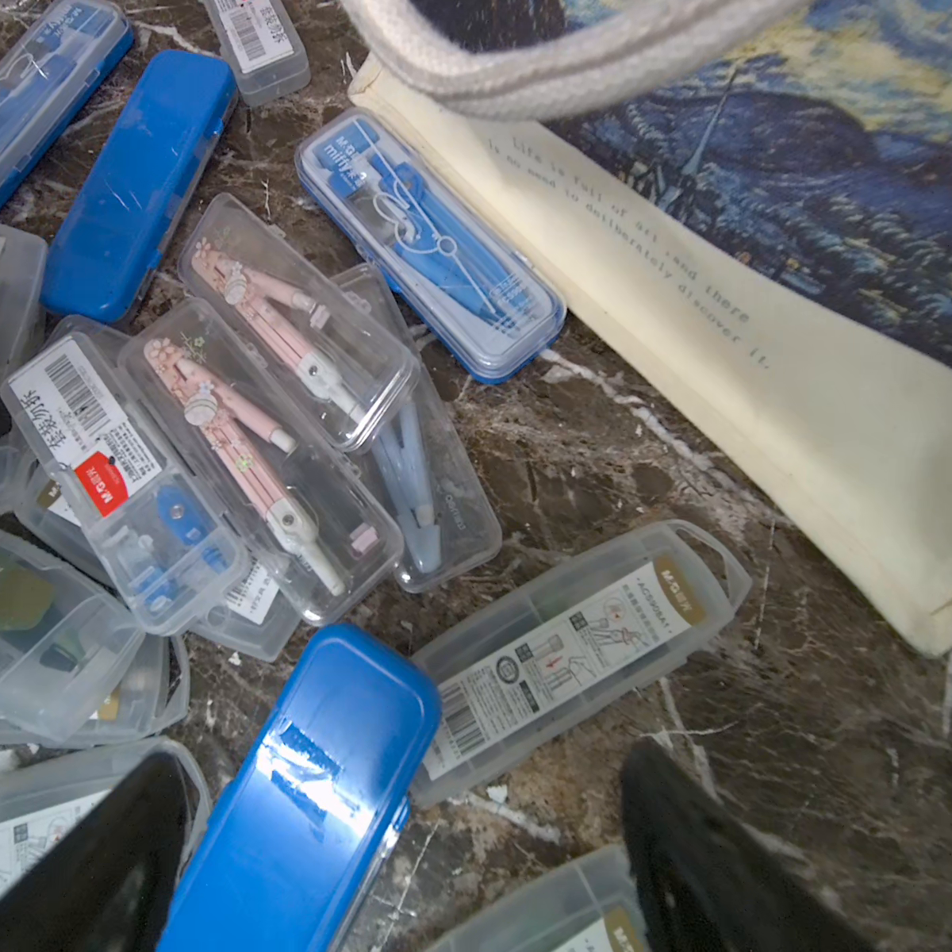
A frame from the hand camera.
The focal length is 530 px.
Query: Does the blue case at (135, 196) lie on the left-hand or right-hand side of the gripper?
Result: Left, judging by the image.
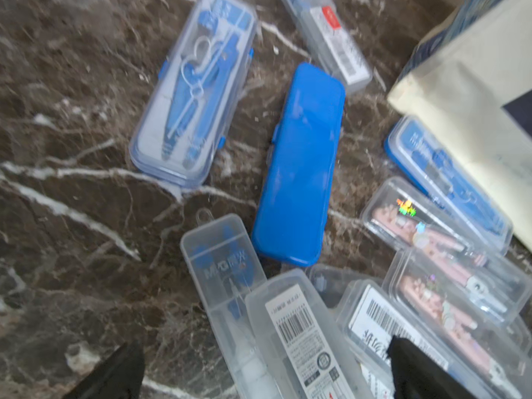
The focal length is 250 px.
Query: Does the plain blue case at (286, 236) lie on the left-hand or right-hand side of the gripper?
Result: Right, judging by the image.
